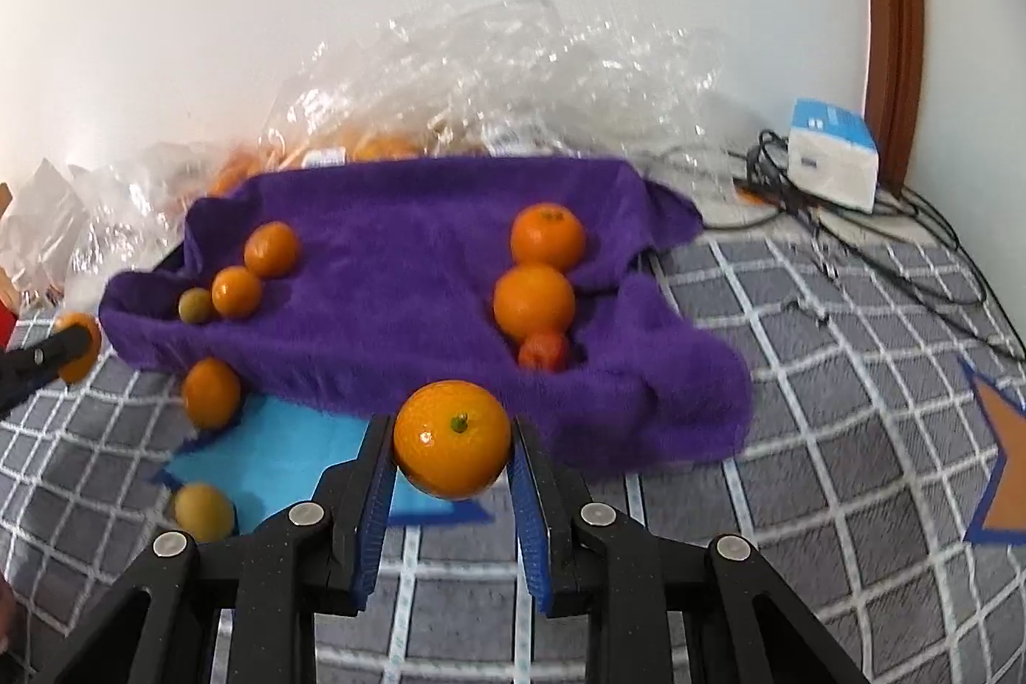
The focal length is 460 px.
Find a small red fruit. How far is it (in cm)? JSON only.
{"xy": [545, 351], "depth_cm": 18.8}
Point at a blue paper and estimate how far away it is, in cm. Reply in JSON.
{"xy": [288, 453], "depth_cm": 19.7}
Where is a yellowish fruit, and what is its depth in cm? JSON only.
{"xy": [204, 510], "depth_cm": 15.6}
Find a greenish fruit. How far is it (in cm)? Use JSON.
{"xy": [196, 305], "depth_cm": 26.6}
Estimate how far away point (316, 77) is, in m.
0.40
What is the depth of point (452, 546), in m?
0.15
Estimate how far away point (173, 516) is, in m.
0.17
